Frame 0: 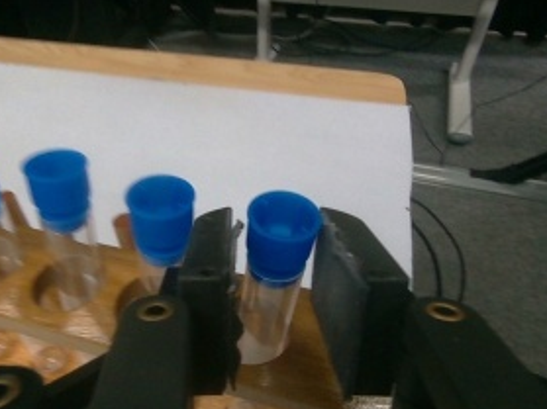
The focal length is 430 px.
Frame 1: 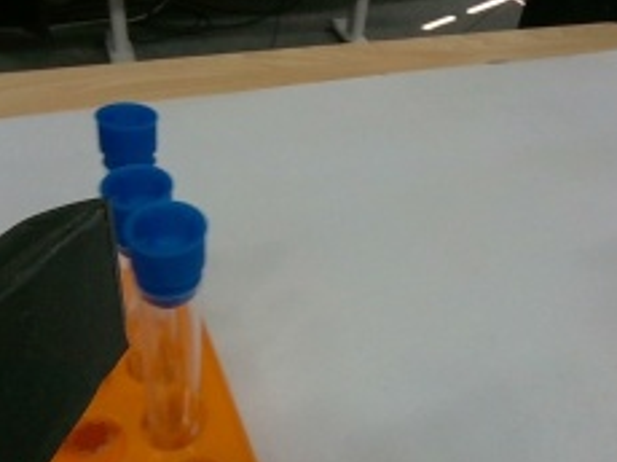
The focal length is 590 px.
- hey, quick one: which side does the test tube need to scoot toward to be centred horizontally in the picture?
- right
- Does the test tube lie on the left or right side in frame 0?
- left
